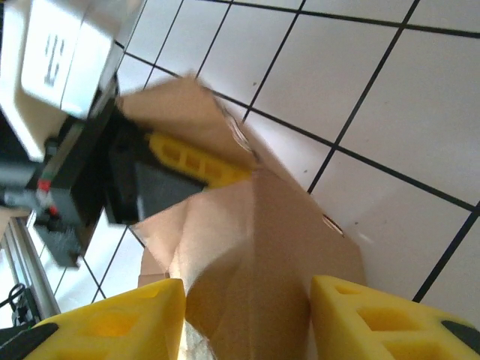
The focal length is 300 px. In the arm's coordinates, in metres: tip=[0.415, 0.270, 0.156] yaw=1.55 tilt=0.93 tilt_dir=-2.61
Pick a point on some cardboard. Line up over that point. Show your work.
Cardboard: pixel (245, 244)
Going straight down, the gripper lands at: (246, 292)
Gap right in the image ≈ 0.006 m
Gap up in the image ≈ 0.014 m
Image right, in the arm's axes = (cos(yaw), sin(yaw)) = (cos(1.55), sin(1.55)) = (0.021, 1.000)
Image up, in the arm's axes = (-sin(yaw), cos(yaw)) = (-1.000, 0.021)
Move = gap right × image right + gap up × image up = 0.006 × (0.021, 1.000) + 0.014 × (-1.000, 0.021) = (-0.014, 0.006) m
Target = tip + move = (0.415, 0.270) + (-0.014, 0.006) = (0.401, 0.276) m
Distance to move = √((-0.014)² + 0.006²) = 0.015 m
Already lined up (within 0.02 m)? 0.015 < 0.02, so yes
